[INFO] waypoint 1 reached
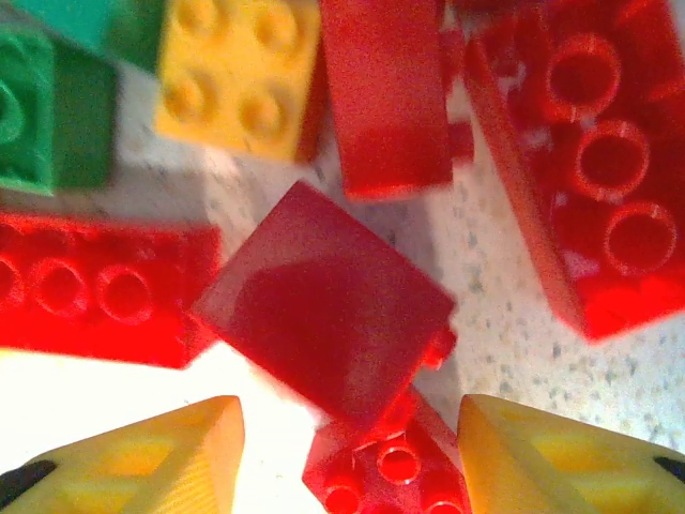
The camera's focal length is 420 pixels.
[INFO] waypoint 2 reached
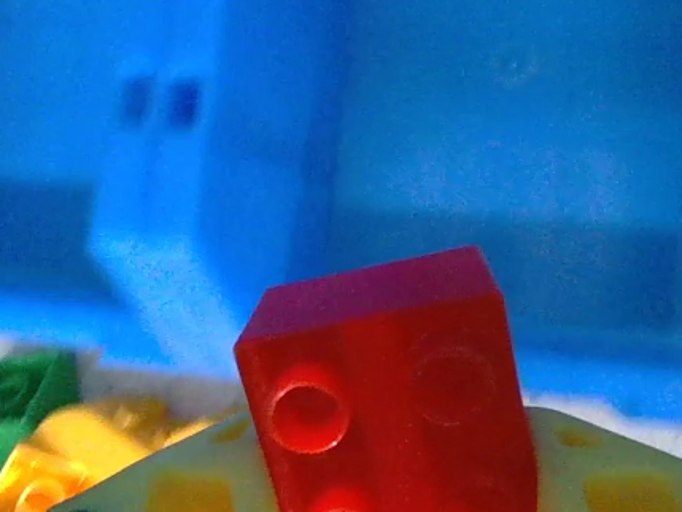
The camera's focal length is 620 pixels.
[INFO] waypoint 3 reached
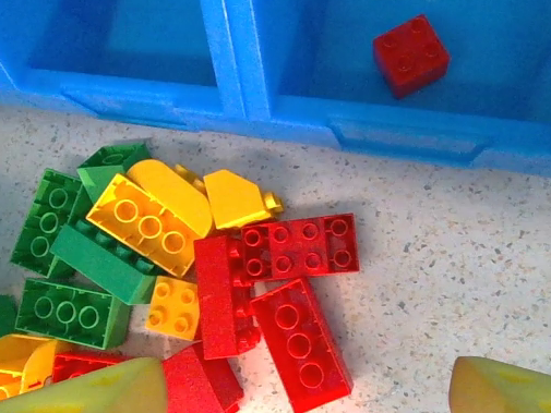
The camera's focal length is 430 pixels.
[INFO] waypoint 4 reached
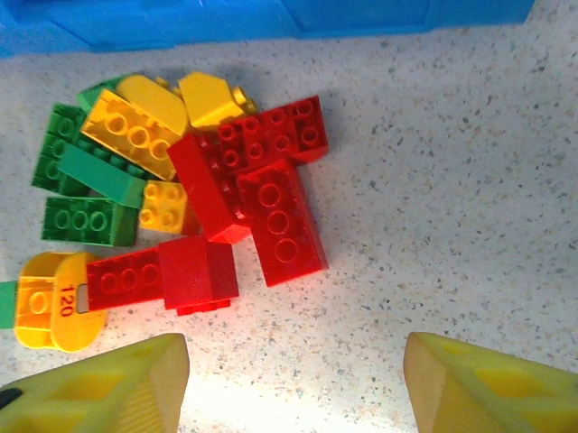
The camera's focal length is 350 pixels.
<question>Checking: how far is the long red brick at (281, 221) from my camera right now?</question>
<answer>19.1 cm, roughly.</answer>
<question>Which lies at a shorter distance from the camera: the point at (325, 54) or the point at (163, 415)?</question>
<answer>That would be the point at (163, 415).</answer>
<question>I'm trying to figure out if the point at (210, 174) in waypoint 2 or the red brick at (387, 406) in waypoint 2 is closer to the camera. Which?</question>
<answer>The red brick at (387, 406) in waypoint 2 is the nearer one.</answer>
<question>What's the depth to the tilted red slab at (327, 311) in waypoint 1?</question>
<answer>7.6 cm.</answer>
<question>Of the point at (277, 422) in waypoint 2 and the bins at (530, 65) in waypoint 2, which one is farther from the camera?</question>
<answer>The bins at (530, 65) in waypoint 2, it's more distant.</answer>
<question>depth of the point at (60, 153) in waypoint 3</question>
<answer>Roughly 30.7 cm from the viewpoint.</answer>
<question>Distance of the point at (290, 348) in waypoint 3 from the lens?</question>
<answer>Approximately 21.9 cm.</answer>
